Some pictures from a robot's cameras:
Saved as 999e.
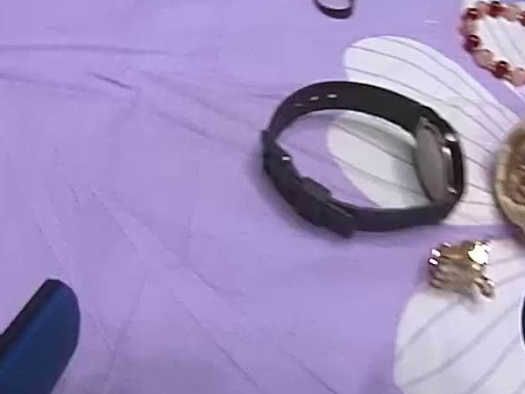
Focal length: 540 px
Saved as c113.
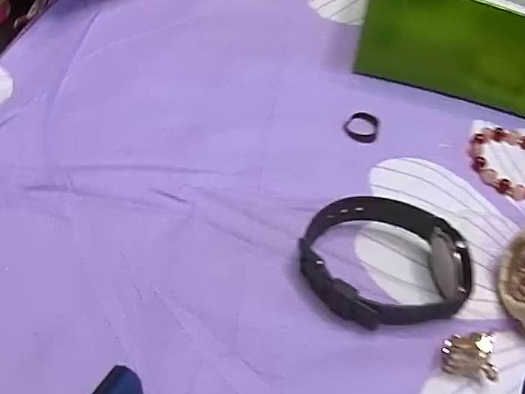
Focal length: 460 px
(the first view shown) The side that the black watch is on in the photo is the right.
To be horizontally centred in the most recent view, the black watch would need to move left.
